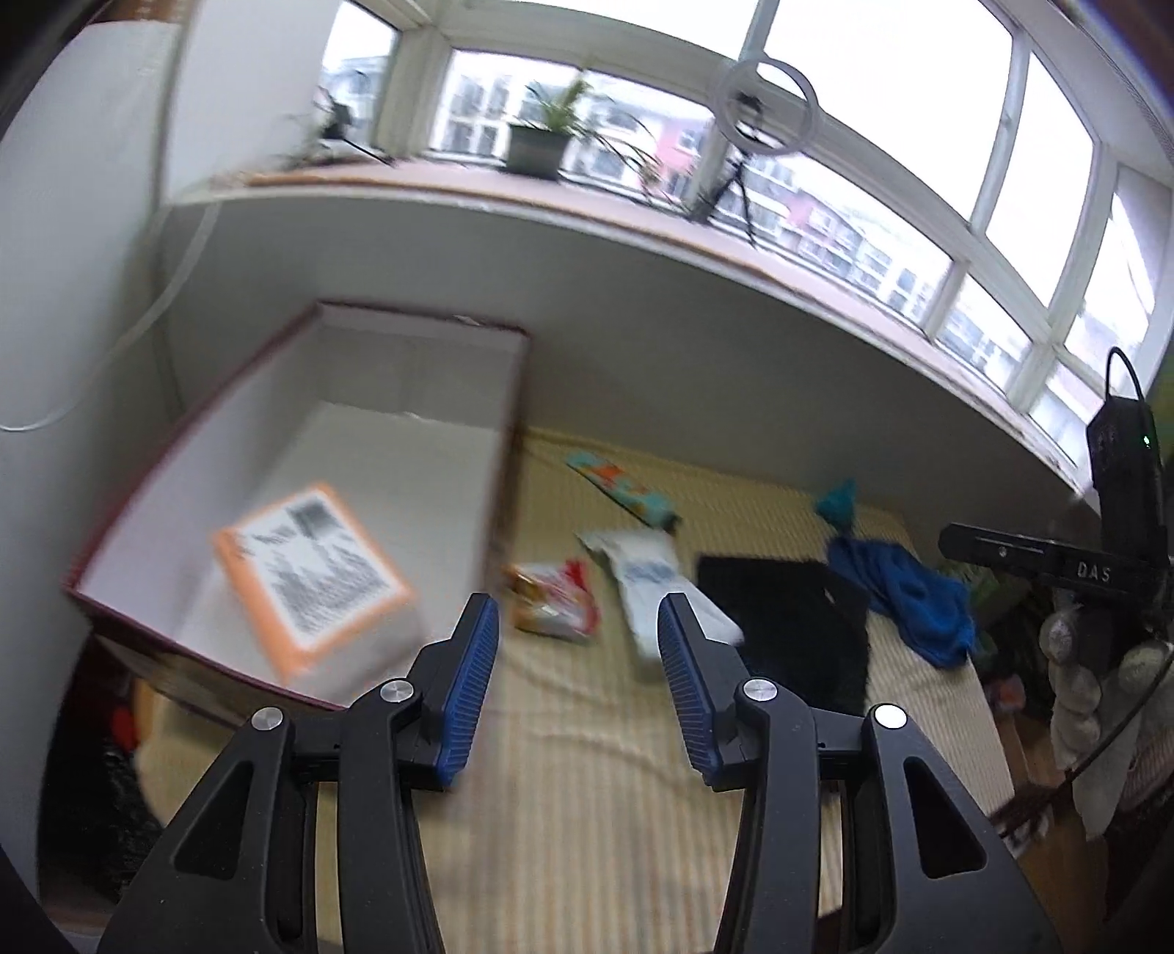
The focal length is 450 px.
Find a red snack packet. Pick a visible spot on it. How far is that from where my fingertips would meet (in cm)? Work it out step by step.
Where the fingertips would meet: at (577, 605), depth ≈ 13.1 cm
Red snack packet: at (551, 599), depth ≈ 27.5 cm
Ahead = object depth - fingertip depth = 27.5 - 13.1 = 14.4 cm
Right of the fingertips ≈ -1.7 cm
Down from the fingertips ≈ 3.4 cm
Straight-line distance = sqrt(ahead^2 + right^2 + down^2) = sqrt(14.4^2 + (-1.7)^2 + 3.4^2) = 14.9 cm
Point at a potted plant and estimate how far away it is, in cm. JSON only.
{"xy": [540, 140], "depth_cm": 70.8}
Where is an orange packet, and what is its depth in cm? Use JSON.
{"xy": [312, 580], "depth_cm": 19.6}
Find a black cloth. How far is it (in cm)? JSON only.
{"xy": [793, 632], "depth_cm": 29.4}
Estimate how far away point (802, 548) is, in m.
0.401
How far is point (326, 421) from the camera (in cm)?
35.8
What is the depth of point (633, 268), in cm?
31.8
